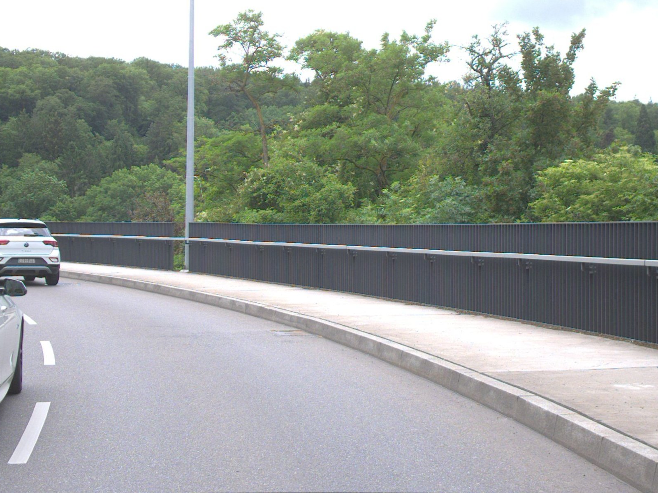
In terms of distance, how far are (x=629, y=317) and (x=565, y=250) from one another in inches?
85.8

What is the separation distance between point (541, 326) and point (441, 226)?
30.0 ft

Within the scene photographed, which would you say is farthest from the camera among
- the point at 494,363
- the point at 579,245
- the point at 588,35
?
the point at 588,35

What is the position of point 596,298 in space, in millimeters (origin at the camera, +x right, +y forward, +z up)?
(3184, 16779, -609)

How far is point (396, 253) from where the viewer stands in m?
24.8

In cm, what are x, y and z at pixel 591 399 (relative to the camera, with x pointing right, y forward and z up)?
(199, 1066, -115)

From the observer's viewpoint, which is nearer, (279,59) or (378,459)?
(378,459)

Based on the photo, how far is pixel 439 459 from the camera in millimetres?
9129

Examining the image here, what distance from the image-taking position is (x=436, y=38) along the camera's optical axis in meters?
40.7

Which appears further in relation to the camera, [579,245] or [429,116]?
[429,116]

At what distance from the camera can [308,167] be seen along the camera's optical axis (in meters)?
37.4

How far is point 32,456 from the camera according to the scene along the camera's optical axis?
9373 mm

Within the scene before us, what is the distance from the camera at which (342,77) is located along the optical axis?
47066mm

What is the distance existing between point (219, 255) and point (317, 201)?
10.3 ft

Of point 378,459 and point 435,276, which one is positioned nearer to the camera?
point 378,459

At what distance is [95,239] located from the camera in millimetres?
44638

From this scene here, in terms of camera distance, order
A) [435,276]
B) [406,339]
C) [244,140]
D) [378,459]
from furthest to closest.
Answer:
1. [244,140]
2. [435,276]
3. [406,339]
4. [378,459]

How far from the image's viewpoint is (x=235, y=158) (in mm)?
47641

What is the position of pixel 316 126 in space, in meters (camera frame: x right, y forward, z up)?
(-0.40, 46.38, 3.92)

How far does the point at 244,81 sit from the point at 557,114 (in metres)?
21.8

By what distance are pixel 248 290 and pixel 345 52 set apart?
1453 cm

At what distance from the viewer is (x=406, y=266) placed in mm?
24265

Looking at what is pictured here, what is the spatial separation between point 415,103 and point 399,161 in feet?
13.0
